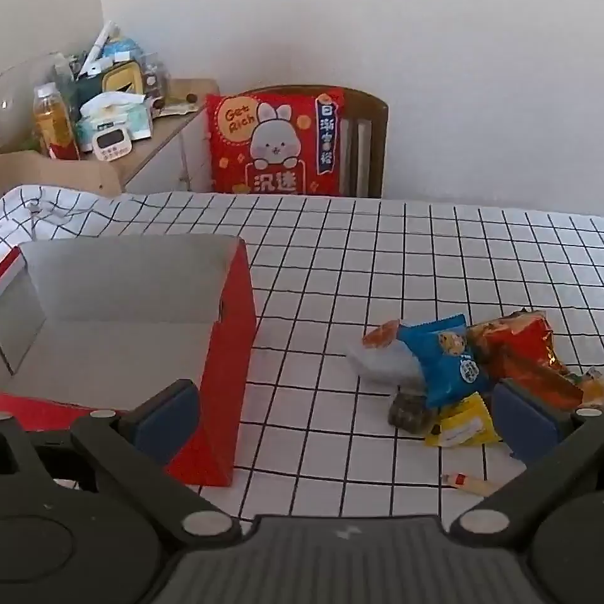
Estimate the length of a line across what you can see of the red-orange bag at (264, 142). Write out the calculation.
True span: about 33.0 cm
Edges: (210, 142), (339, 142)
Span in pixels = 339 - 210 = 129 px
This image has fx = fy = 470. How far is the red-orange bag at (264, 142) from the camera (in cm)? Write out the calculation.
Depth = focal length * true span / span in pixels = 470 * 33.0 / 129 = 120.2 cm
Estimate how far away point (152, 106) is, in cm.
107.2
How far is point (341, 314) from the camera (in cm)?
51.0
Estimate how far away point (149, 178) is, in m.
0.84
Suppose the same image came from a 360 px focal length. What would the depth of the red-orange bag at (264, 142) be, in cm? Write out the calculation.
Depth = focal length * true span / span in pixels = 360 * 33.0 / 129 = 92.1 cm
